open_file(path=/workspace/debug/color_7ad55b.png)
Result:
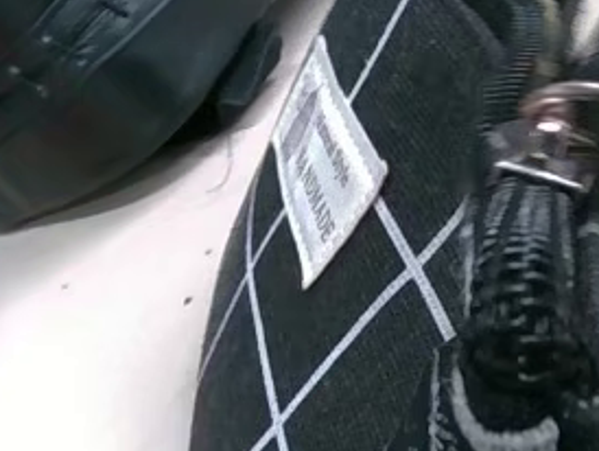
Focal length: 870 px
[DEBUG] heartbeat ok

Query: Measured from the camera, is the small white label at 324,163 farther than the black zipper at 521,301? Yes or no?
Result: Yes.
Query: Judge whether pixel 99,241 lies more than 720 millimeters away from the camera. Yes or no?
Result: No.
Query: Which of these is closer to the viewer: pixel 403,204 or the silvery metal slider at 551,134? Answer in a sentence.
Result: The closer one is the silvery metal slider at 551,134.
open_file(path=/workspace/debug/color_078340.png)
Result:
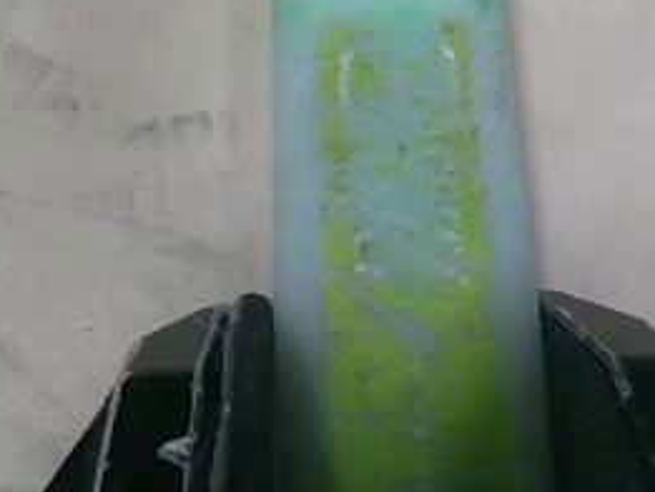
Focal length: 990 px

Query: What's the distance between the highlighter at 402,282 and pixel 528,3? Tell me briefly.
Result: About 48 millimeters apart.
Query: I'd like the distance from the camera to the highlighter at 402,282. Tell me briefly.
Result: Maybe 94 millimeters.
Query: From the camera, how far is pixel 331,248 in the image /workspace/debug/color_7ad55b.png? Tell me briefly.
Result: Maybe 147 millimeters.
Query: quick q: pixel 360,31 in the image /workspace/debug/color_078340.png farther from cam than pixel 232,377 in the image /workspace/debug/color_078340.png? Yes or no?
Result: Yes.
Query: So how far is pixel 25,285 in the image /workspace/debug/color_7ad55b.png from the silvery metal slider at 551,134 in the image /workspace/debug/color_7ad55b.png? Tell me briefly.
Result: approx 339 millimeters
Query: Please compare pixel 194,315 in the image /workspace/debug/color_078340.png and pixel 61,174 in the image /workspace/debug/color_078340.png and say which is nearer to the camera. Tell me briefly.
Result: Pixel 194,315 in the image /workspace/debug/color_078340.png, it seems.
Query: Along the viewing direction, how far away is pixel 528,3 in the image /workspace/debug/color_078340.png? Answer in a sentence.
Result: It's roughly 123 millimeters from the lens.
